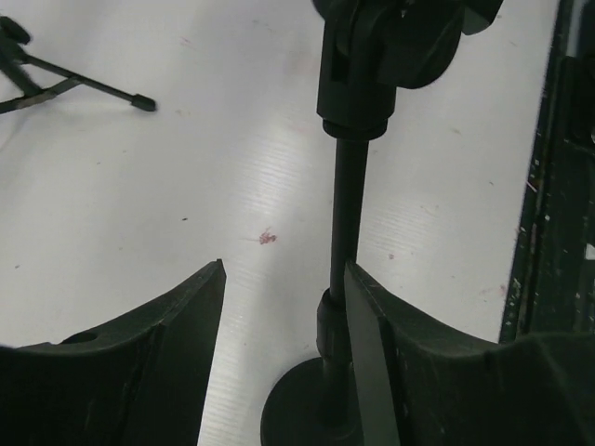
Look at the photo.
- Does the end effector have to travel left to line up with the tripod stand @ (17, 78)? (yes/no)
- Yes
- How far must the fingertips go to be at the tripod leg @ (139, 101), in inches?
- I estimate 11.0 inches.
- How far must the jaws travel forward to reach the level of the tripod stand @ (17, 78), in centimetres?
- Around 20.8 centimetres to go.
